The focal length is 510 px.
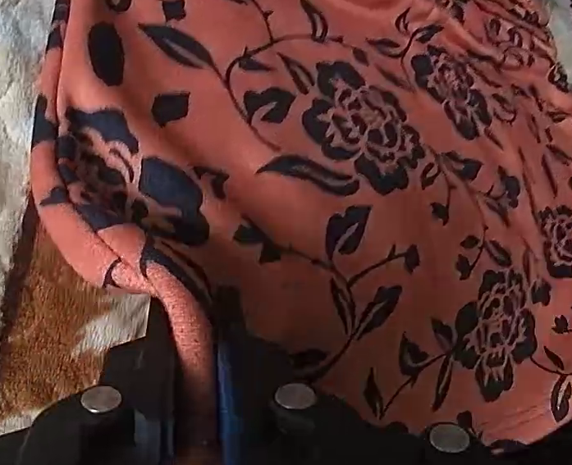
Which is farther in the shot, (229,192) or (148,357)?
(229,192)

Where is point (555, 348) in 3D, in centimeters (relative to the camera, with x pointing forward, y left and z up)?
(28.6, -17.5, -7.8)

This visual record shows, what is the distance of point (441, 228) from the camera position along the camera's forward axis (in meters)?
0.24

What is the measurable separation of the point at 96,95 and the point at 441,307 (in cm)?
17.8

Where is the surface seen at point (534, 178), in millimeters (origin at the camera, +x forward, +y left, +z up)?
(326, -179, 32)

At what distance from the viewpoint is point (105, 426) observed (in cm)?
7.5

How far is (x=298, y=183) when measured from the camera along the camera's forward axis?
0.20 meters

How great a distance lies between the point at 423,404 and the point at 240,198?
0.415ft

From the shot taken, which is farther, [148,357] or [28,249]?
[28,249]

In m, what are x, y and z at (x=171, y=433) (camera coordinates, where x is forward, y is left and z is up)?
(0.080, 0.018, -0.035)

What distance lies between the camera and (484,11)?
37.6 centimetres

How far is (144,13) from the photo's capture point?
185mm

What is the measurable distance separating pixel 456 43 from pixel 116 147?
269 mm

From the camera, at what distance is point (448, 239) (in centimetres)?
24.6

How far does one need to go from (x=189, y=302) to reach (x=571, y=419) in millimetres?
286

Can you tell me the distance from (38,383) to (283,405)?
87mm

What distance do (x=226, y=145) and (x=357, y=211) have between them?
0.07 meters

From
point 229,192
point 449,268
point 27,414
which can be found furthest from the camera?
point 449,268

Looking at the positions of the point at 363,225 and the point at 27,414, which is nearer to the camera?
the point at 27,414

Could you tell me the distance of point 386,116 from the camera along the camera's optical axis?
249mm

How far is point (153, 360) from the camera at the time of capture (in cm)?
9.5

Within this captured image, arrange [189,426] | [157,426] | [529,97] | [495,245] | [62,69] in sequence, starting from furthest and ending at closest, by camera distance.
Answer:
[529,97] → [495,245] → [62,69] → [189,426] → [157,426]

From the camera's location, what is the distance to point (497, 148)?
30.8 cm
